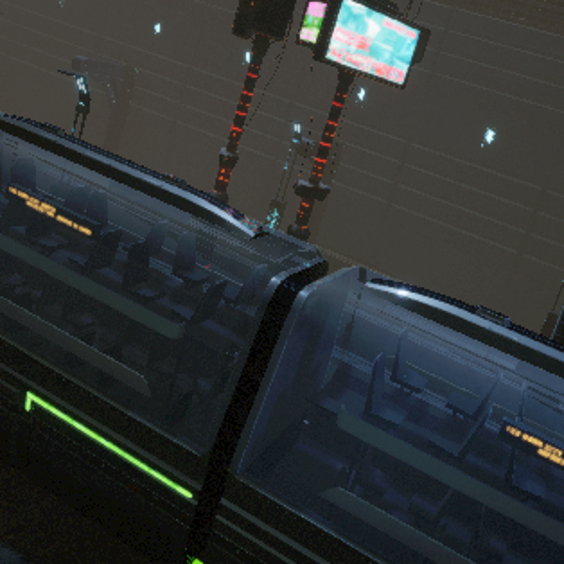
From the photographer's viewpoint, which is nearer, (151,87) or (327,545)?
(327,545)

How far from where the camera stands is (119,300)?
9.34 meters

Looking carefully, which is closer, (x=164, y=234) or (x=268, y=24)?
(x=164, y=234)

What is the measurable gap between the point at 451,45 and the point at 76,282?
1882cm

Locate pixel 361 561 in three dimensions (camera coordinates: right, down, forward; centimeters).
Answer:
(109, 345, 799)

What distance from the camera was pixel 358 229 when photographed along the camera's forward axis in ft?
85.4

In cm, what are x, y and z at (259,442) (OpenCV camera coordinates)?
(-24, 219, 890)

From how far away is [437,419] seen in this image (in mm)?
8971

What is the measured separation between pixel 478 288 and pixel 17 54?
28.3m

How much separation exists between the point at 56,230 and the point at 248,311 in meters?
7.71

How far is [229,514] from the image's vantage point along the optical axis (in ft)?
29.0

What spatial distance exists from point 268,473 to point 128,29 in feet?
86.8

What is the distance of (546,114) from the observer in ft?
68.7

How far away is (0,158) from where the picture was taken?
517 inches

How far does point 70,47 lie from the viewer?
31.4 m

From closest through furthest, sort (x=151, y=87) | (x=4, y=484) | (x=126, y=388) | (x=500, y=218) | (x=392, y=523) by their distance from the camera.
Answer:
(x=392, y=523) < (x=126, y=388) < (x=4, y=484) < (x=500, y=218) < (x=151, y=87)

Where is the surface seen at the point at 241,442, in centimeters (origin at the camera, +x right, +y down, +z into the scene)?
(-47, 208, 848)

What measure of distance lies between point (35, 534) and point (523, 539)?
806cm

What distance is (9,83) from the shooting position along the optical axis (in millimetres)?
34204

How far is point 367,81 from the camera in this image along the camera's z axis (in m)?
24.4

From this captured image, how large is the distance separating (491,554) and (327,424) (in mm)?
3284

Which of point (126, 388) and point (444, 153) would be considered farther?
point (444, 153)

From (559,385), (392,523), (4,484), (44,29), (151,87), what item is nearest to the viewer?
(392,523)
